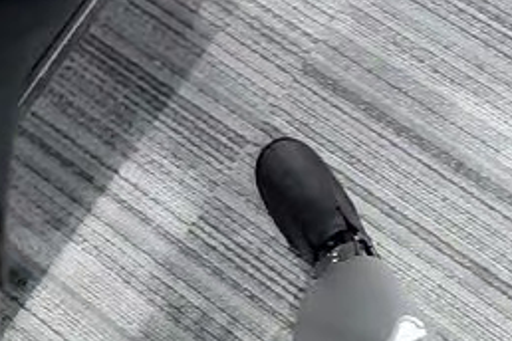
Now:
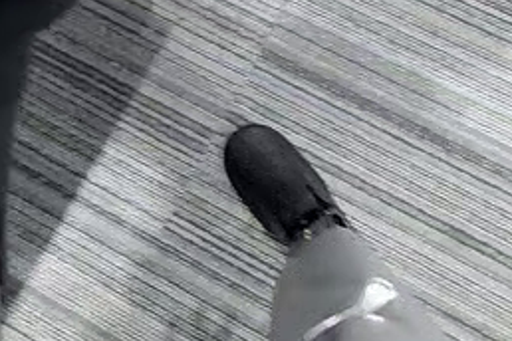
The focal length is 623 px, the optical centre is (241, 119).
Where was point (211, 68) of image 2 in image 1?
[251, 78]
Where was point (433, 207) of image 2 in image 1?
[460, 242]
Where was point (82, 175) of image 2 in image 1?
[114, 169]
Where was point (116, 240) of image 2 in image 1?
[140, 238]
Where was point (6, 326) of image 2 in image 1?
[25, 310]
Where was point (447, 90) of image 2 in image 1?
[487, 126]
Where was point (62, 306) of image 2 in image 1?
[81, 296]
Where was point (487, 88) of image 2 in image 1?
out of view
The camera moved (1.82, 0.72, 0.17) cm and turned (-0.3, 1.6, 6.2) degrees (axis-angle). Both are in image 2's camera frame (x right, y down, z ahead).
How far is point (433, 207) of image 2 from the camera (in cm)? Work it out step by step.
In image 1: (460, 242)
Lens distortion: small
Corrected for the turn = (460, 242) rotated by (0.3, -1.6, -6.2) degrees = (452, 214)
Disparity in x = 452 - 433 = 19 px
Pixels from centre = 452 - 241 = 211 px
Depth = (focal length * move right - pixels from centre * move ahead) / disparity = (623 * 1.82 - 211 * 0.17) / 19 = (1133.86 - 35.87) / 19 = 1097.99 / 19 = 57.8 cm
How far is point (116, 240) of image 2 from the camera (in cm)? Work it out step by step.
In image 1: (140, 238)
Lens distortion: small
Corrected for the turn = (140, 238) rotated by (0.3, -1.6, -6.2) degrees = (136, 246)
Disparity in x = 136 - 116 = 20 px
Pixels from centre = 136 - 241 = -105 px
Depth = (focal length * move right - pixels from centre * move ahead) / disparity = (623 * 1.82 - (-105) * 0.17) / 20 = (1133.86 - (-17.85)) / 20 = 1151.71 / 20 = 57.6 cm
